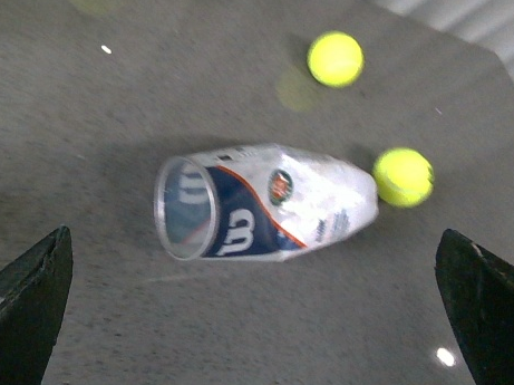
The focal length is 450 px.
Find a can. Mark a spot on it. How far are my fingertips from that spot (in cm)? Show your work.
Where the fingertips would meet: pixel (248, 247), depth ≈ 10.2 cm
Can: pixel (268, 202), depth ≈ 34.5 cm
Forward = object depth - fingertip depth = 34.5 - 10.2 = 24.3 cm
Right of the fingertips ≈ 3.7 cm
Down from the fingertips ≈ 1.6 cm
Straight-line distance = √(forward² + right² + down²) = √(24.3² + 3.7² + 1.6²) = 24.6 cm
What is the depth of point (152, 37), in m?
0.455
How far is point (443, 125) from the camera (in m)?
0.756
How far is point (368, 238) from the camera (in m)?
0.504
